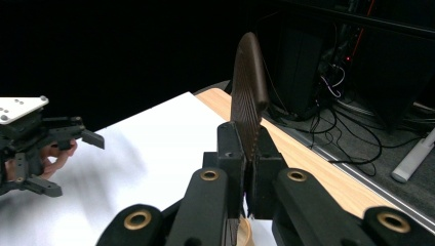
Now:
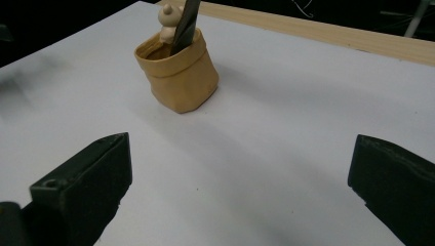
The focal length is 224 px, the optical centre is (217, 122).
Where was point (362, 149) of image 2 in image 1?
on the gripper
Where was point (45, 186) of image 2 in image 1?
on the gripper
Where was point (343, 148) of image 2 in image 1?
out of view
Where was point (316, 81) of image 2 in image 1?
out of view
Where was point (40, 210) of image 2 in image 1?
on the gripper
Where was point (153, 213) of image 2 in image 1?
out of view
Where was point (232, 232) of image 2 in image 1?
out of view
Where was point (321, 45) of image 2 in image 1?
hidden
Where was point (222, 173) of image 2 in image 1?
out of view
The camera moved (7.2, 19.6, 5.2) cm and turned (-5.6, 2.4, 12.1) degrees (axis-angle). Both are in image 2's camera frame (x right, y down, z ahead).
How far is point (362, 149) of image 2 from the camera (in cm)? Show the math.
Match in image 1: it moves with the camera, so can't triangulate
Estimated depth ≈ 7.9 cm
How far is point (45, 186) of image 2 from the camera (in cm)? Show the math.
Match in image 1: it moves with the camera, so can't triangulate
Estimated depth ≈ 5.5 cm
